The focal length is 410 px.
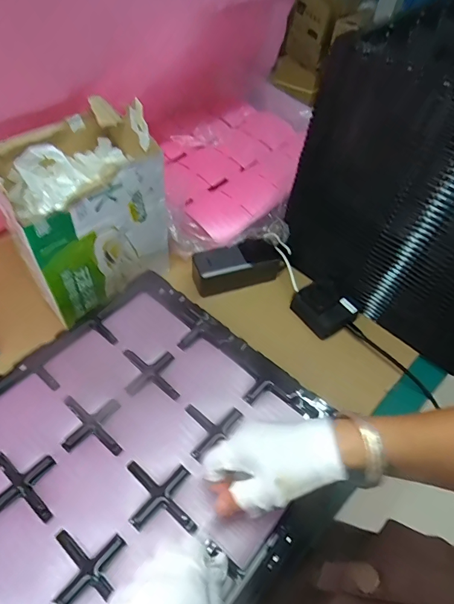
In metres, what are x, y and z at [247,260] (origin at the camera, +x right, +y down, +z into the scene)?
(0.031, -0.064, 0.633)

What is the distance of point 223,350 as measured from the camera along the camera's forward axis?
0.501m

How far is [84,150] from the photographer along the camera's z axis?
55.9cm

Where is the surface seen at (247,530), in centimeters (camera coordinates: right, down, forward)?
(1.9, 21.4, 38.3)

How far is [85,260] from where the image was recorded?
0.516 metres

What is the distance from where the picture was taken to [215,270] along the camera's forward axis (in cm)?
61.0

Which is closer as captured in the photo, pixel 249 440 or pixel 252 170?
pixel 249 440

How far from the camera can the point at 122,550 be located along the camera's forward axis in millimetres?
372

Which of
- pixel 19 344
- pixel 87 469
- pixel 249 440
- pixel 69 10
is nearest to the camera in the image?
pixel 249 440

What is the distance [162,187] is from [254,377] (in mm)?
268

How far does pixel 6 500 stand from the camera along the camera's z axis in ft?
1.279

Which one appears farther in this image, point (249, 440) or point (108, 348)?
point (108, 348)

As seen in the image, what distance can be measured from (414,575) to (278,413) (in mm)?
207

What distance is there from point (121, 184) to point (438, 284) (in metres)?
0.449

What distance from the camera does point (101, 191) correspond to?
46.2 cm

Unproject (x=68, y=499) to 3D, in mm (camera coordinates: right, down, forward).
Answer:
(-151, 189, 393)

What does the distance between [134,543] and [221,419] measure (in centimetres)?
14.2

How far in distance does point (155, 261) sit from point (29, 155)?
8.44 inches

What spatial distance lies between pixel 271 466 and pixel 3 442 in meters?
0.278

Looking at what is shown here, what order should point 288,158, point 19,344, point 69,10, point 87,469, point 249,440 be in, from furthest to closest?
point 288,158
point 69,10
point 19,344
point 87,469
point 249,440

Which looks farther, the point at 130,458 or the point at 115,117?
the point at 115,117

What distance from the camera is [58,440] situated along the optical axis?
42.5 cm

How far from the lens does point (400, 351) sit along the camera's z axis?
621mm
